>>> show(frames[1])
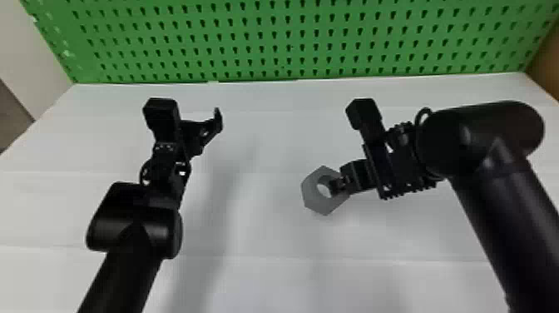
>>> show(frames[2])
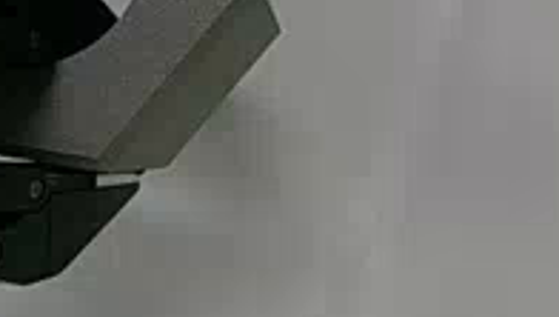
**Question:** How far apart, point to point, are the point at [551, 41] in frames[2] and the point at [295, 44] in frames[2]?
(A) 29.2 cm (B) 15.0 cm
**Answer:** (B)

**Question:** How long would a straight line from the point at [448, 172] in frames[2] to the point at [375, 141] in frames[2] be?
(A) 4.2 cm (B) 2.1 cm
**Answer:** (A)

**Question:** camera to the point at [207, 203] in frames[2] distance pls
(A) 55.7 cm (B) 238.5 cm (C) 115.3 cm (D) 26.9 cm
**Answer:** (D)

